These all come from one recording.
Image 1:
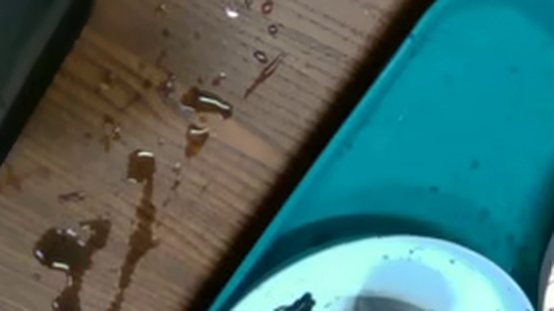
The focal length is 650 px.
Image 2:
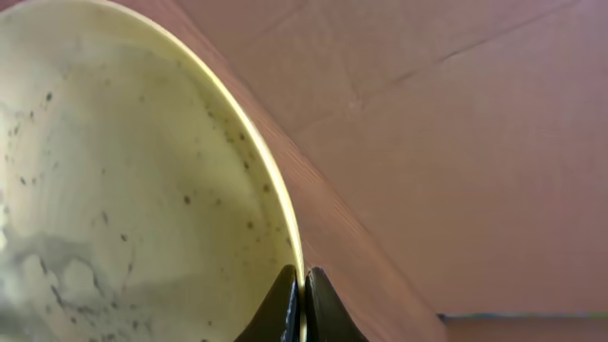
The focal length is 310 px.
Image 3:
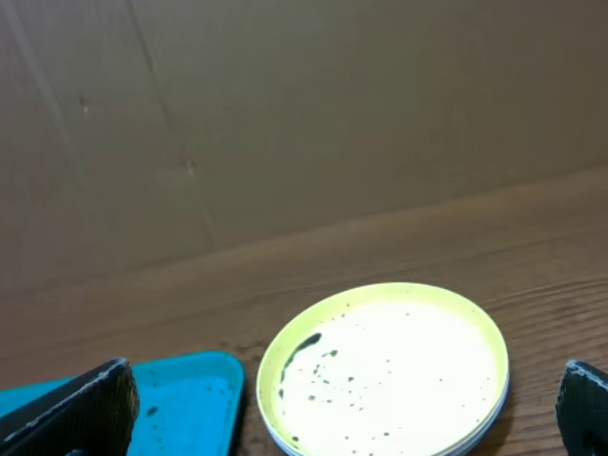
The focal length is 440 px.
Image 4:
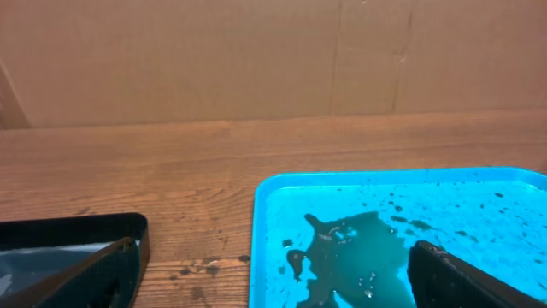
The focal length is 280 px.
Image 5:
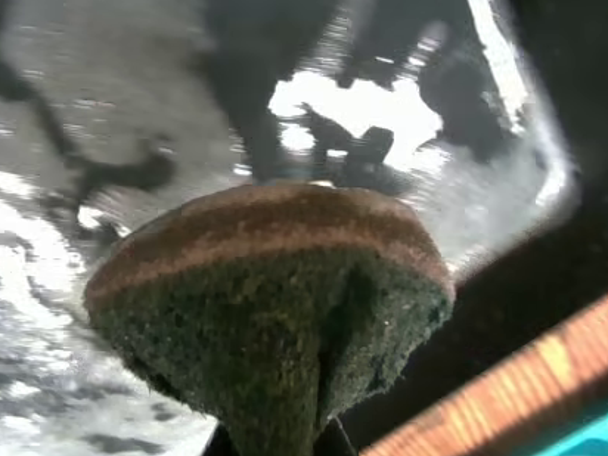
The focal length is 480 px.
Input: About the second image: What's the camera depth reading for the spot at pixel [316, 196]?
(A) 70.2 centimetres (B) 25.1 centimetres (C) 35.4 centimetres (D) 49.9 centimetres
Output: (D) 49.9 centimetres
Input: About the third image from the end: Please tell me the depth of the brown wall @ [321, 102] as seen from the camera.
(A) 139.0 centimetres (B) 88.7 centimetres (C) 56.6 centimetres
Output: (C) 56.6 centimetres
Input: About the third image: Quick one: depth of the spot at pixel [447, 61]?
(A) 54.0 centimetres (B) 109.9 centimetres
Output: (A) 54.0 centimetres
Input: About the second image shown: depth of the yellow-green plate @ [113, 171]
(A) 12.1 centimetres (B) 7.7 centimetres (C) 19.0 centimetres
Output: (A) 12.1 centimetres
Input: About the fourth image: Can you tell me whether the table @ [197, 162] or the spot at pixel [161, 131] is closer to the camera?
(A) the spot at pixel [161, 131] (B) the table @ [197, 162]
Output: (B) the table @ [197, 162]
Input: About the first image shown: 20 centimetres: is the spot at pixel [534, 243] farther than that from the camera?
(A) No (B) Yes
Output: (B) Yes
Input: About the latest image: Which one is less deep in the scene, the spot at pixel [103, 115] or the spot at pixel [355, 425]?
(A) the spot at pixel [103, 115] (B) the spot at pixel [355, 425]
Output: (A) the spot at pixel [103, 115]
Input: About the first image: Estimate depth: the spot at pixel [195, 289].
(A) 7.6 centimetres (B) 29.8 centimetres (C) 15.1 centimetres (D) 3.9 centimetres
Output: (B) 29.8 centimetres
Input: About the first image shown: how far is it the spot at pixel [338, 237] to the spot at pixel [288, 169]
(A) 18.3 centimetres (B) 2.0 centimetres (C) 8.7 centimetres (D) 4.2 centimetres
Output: (D) 4.2 centimetres
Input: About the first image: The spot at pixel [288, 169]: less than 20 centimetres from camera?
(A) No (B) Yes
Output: (A) No
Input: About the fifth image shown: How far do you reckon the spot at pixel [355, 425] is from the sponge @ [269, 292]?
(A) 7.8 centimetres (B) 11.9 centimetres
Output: (B) 11.9 centimetres
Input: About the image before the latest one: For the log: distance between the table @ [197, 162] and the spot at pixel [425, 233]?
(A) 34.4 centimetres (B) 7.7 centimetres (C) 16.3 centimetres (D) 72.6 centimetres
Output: (A) 34.4 centimetres
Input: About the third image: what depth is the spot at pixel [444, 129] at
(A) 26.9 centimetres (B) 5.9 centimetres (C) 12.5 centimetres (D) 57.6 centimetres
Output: (D) 57.6 centimetres
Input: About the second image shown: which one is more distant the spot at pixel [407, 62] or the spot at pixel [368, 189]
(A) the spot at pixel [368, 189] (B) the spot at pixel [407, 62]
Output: (A) the spot at pixel [368, 189]
